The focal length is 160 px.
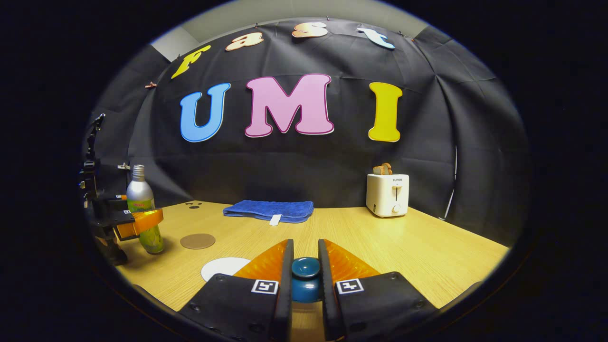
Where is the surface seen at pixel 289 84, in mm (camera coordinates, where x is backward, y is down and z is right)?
(-554, -445, -64)

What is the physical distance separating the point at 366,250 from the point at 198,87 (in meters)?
1.07

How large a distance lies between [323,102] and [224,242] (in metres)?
0.66

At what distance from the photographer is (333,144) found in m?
0.62

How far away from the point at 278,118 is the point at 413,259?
2.278 ft

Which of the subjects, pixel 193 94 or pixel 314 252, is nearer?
pixel 314 252

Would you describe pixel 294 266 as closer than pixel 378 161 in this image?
Yes

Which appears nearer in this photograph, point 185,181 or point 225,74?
point 225,74

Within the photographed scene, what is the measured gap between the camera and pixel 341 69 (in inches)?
20.53

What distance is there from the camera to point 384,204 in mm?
485

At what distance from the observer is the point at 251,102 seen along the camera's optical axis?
582mm

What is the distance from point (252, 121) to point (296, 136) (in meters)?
0.21

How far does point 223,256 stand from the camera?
0.25 metres

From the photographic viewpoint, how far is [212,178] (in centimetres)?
68.9

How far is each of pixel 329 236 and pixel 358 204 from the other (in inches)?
14.29

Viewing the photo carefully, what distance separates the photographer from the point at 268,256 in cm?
10.6

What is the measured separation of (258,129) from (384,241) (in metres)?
0.65

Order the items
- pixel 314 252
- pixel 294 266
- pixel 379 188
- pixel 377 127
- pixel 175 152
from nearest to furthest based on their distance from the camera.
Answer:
pixel 294 266 → pixel 314 252 → pixel 379 188 → pixel 377 127 → pixel 175 152

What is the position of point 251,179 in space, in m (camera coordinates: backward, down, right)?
(-0.681, 0.026, -0.246)

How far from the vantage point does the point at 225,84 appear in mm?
548

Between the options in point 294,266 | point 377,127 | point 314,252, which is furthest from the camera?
point 377,127

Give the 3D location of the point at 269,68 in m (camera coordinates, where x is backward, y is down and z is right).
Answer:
(-0.534, -0.565, -0.166)

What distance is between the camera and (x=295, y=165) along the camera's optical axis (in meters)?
0.66
